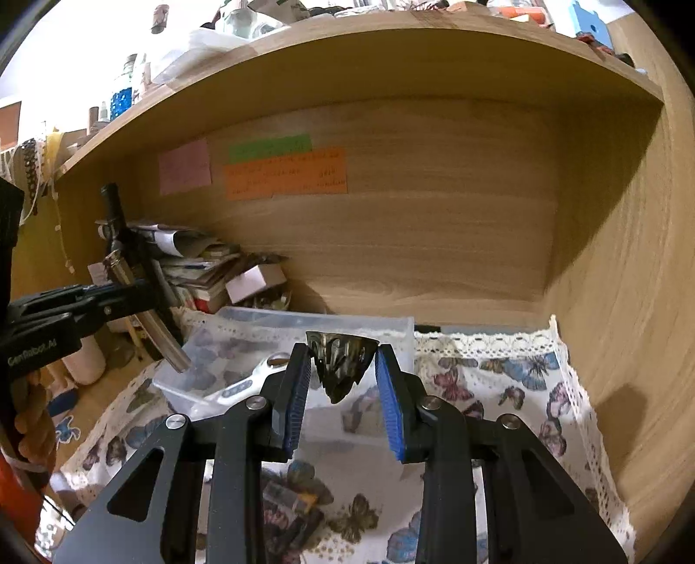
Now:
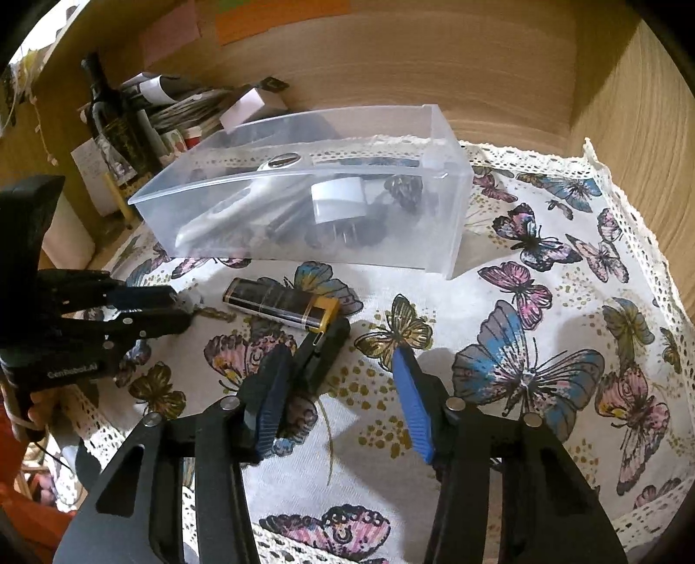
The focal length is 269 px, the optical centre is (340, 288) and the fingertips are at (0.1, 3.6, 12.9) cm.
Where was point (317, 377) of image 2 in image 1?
[302, 539]
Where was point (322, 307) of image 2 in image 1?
[306, 500]
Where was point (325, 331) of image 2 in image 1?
[308, 514]
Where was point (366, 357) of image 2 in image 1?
[333, 532]
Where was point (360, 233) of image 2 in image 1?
[337, 439]
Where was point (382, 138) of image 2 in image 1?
[366, 330]
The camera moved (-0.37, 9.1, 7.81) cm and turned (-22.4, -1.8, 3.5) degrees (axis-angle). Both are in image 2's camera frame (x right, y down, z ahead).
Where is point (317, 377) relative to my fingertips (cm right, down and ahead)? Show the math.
Match in image 1: (302, 539)
Lens distortion: too large to triangulate
Depth by eye: about 12.9 cm
Right of the camera: about -1.2 cm
Down from the camera: about 4.5 cm
Offset = (right, down, depth) - fingertips = (-1.2, 4.5, 12.9) - (0.1, 3.6, 12.9) = (-1.3, 0.9, 0.0) cm
Would closing now pinch that exact spot? yes
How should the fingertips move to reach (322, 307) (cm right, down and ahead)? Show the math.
Match in image 1: (306, 500)
Lens distortion: too large to triangulate
Depth by eye: about 15.2 cm
Right of the camera = (x - centre x) * depth / focal length = (322 - 340) * 15.2 / 269 = -1.0 cm
Down from the camera = (y - centre y) * depth / focal length = (307 - 288) * 15.2 / 269 = 1.1 cm
Offset = (right, down, depth) - fingertips = (-1.0, 1.1, 15.2) - (0.1, 3.6, 12.9) = (-1.1, -2.5, 2.3) cm
Would closing now pinch that exact spot? no
